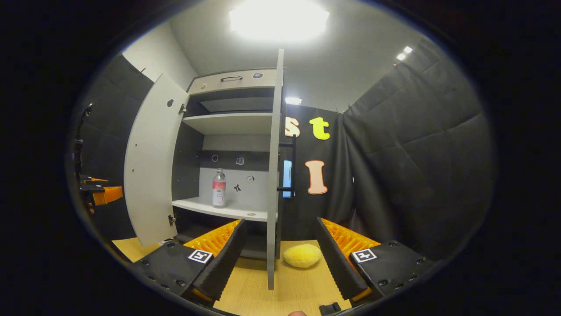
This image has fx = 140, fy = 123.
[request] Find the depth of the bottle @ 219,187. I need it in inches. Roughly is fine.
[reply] 23
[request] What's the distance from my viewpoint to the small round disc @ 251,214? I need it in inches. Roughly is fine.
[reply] 21
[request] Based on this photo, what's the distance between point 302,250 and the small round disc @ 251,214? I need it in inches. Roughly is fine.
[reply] 13
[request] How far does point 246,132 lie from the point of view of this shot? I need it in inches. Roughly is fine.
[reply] 31
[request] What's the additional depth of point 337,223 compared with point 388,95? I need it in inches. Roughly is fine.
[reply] 14
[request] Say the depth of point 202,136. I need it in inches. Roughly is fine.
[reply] 31
